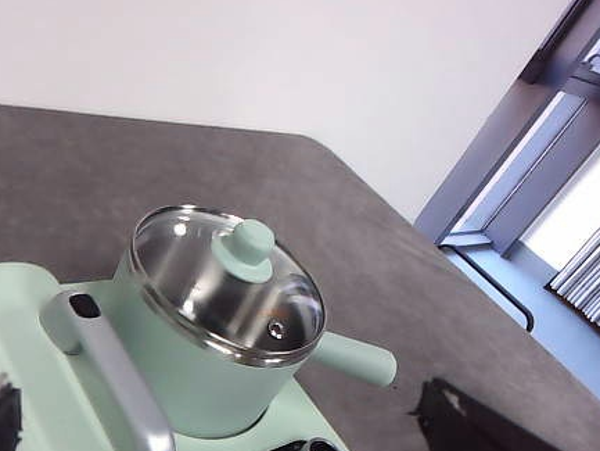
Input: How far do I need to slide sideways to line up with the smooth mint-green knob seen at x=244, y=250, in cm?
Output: right by 1.4
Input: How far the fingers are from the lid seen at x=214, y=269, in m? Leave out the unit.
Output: 0.315
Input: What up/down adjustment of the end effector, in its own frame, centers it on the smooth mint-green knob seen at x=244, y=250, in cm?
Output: down by 8.2
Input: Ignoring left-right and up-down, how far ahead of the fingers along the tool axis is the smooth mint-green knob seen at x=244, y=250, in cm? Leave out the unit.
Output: 30.5
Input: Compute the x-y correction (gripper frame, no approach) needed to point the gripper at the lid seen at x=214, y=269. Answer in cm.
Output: left by 0.7; down by 9.5
